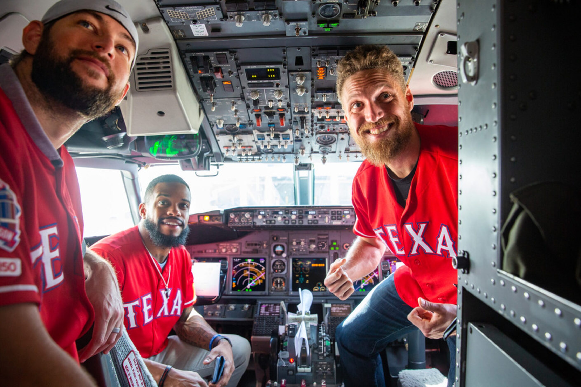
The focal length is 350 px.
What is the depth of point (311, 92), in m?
1.21
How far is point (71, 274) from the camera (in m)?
0.61
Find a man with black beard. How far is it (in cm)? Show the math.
Location: (167, 291)
Edge pixels: (148, 185), (195, 384)
Size in pixels = √((195 - 148)² + (384 - 185)²) = 204 px
Real size ≈ 70.2 cm
Distance = focal length · real size / size in pixels = 350 · 70.2 / 204 = 120.4 cm
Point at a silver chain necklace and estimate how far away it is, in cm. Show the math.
Location: (158, 271)
Edge pixels: (142, 240), (169, 296)
Size in pixels = √((169 - 142)² + (296 - 240)²) = 62 px
Real size ≈ 20.7 cm
Distance = focal length · real size / size in pixels = 350 · 20.7 / 62 = 116.9 cm
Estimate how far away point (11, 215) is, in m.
0.46
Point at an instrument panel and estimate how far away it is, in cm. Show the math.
Location: (285, 251)
Edge pixels: (186, 246), (395, 258)
Size in pixels = √((395 - 186)² + (258 - 246)²) = 209 px
Real size ≈ 111.7 cm
Distance = focal length · real size / size in pixels = 350 · 111.7 / 209 = 187.1 cm
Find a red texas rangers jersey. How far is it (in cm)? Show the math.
Location: (417, 218)
Edge pixels: (415, 125), (417, 305)
Size in pixels = √((417 - 415)² + (305 - 125)²) = 180 px
Real size ≈ 46.3 cm
Distance = focal length · real size / size in pixels = 350 · 46.3 / 180 = 90.0 cm
